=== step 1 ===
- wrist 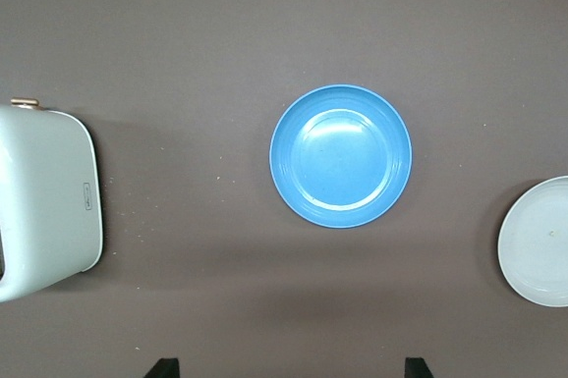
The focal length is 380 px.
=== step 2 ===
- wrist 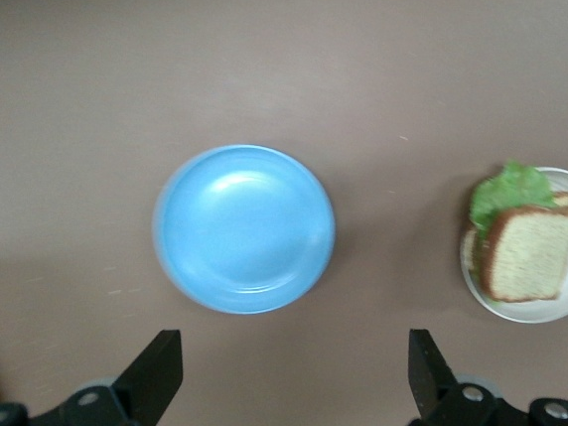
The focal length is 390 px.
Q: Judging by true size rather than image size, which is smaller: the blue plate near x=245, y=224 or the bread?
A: bread
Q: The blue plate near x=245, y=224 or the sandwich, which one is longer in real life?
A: blue plate
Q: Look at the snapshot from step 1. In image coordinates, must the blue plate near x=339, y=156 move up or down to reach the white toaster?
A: down
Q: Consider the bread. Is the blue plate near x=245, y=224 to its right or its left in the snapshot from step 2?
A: left
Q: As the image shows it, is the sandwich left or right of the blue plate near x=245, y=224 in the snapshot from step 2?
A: right
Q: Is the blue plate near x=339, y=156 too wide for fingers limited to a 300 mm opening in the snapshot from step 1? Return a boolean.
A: false
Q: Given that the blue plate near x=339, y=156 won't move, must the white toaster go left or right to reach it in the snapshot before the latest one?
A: right
